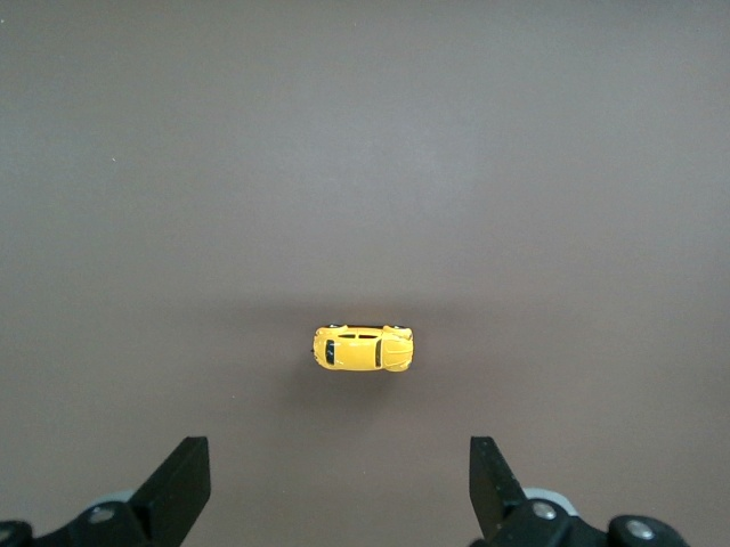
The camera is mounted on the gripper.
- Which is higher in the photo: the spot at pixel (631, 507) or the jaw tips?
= the jaw tips
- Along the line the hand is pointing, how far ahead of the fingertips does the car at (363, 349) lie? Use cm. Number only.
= 28.0
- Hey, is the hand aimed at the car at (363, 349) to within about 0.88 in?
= no
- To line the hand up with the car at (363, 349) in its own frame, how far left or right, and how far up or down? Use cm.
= right: 0.4, down: 3.4
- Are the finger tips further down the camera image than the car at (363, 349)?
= yes
